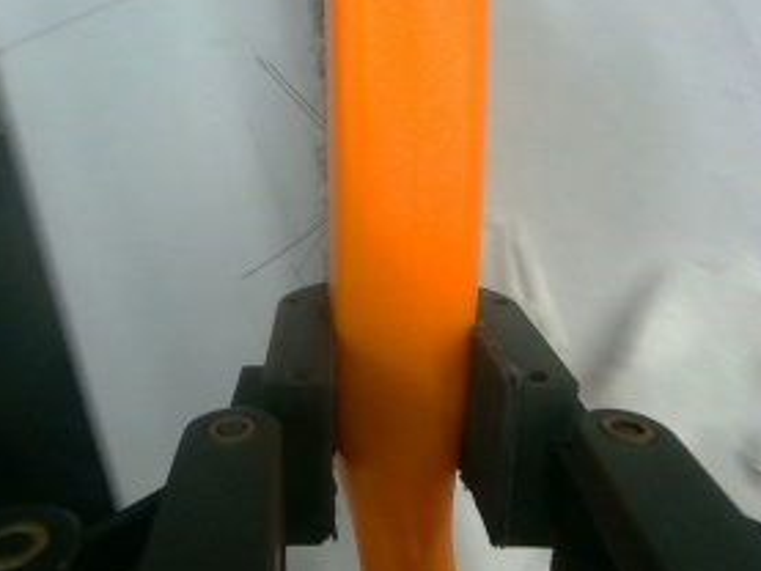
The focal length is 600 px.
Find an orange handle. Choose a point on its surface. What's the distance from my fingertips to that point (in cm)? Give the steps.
Where the fingertips would meet: pixel (386, 336), depth ≈ 11.2 cm
Orange handle: pixel (407, 17), depth ≈ 7.9 cm
Ahead = object depth - fingertip depth = 7.9 - 11.2 = -3.3 cm
Right of the fingertips ≈ 0.0 cm
Down from the fingertips ≈ -4.4 cm
Distance = √(ahead² + right² + down²) = √((-3.3)² + 0.0² + (-4.4)²) = 5.5 cm
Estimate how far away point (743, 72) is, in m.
0.156
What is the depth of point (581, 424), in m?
0.073
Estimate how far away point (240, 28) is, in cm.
17.2
